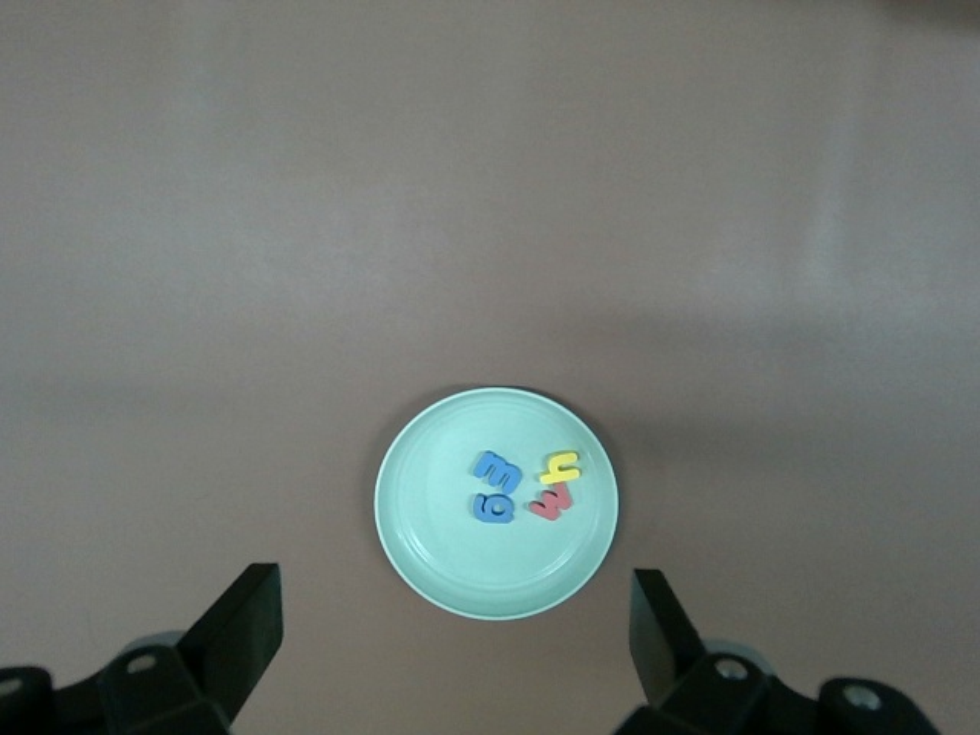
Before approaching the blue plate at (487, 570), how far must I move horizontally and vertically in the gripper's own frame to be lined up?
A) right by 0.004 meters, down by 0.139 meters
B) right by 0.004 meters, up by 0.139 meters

A)

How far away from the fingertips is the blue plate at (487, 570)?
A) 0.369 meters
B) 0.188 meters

A)

